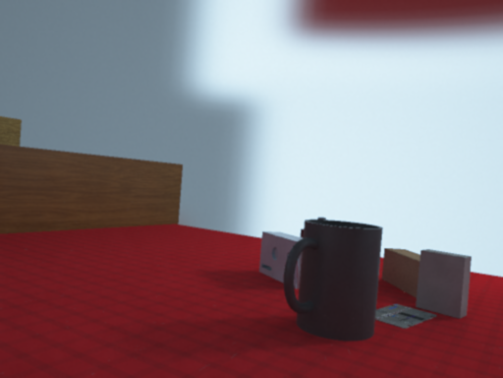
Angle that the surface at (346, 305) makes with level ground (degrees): 90 deg
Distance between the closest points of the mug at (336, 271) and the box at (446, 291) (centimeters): 12.1 cm
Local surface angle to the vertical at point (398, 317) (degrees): 90 deg
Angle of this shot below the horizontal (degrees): 1 deg
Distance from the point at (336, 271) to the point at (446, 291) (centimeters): 20.1 cm
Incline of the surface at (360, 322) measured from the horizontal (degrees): 90 deg
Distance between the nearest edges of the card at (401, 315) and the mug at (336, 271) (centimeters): 2.3 cm
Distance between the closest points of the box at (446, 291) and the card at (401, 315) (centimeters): 1.1 cm
